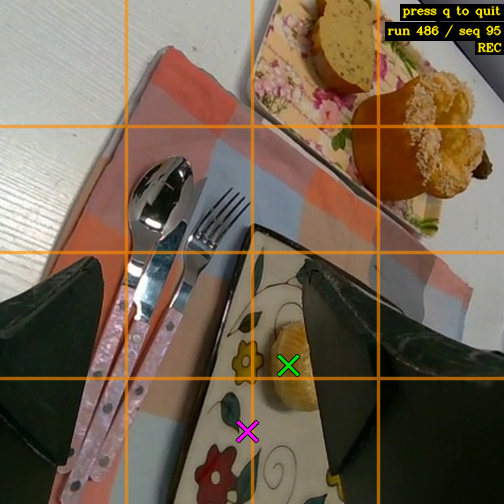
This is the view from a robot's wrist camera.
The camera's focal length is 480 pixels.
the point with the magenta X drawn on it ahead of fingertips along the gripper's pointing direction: 19 millimeters
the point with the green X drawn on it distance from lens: 355 millimeters
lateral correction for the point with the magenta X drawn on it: 27 millimeters to the right
